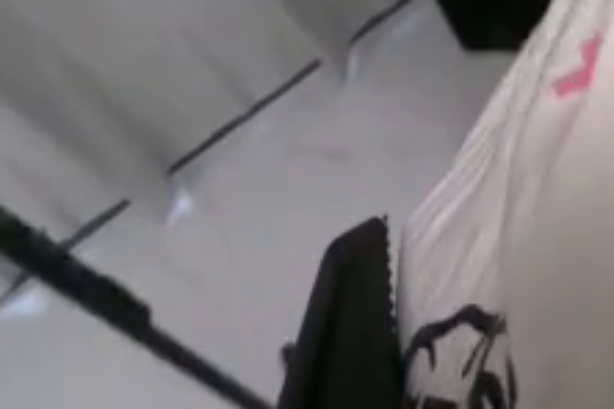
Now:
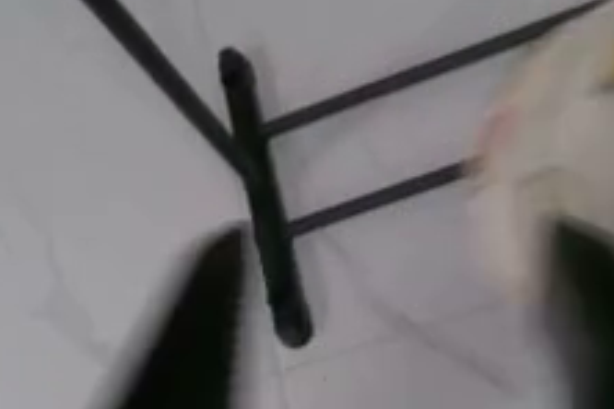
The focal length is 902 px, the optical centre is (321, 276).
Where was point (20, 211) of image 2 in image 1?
out of view
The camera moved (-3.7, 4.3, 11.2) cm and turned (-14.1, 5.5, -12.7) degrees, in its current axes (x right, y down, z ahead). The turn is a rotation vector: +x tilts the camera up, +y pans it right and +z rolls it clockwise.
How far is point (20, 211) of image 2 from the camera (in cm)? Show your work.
In image 1: out of view, so can't triangulate
Depth ≈ 121.7 cm
